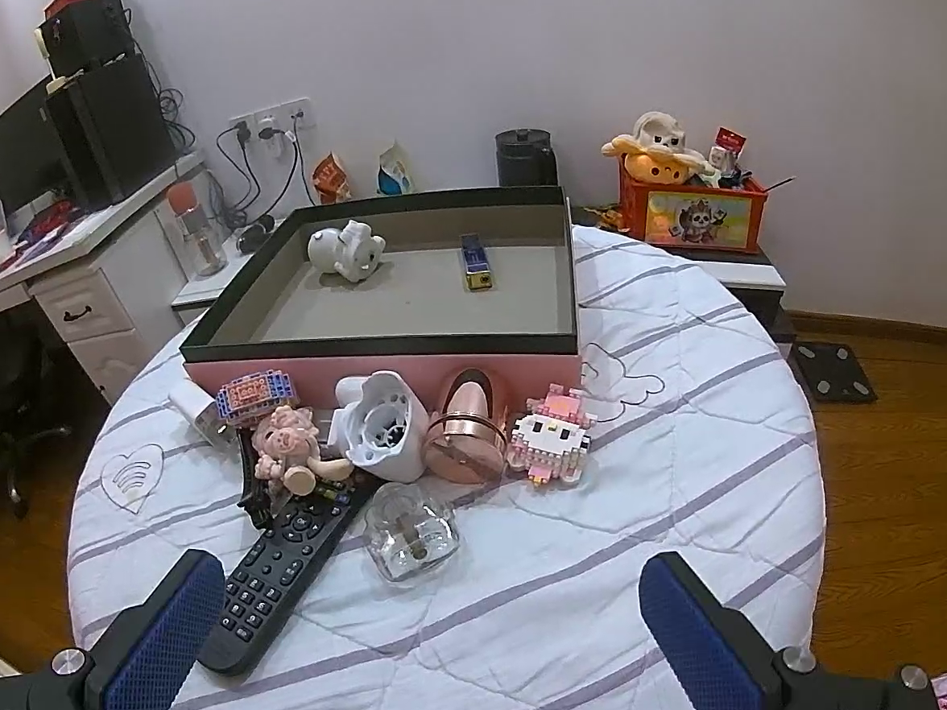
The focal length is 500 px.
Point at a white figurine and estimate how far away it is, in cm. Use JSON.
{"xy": [350, 250], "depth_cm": 42.8}
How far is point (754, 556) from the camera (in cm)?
21.1
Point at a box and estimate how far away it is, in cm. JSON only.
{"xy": [413, 319], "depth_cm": 39.6}
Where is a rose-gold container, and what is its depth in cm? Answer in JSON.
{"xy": [467, 428], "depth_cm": 26.6}
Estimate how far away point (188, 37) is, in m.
0.939
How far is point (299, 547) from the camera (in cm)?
25.8
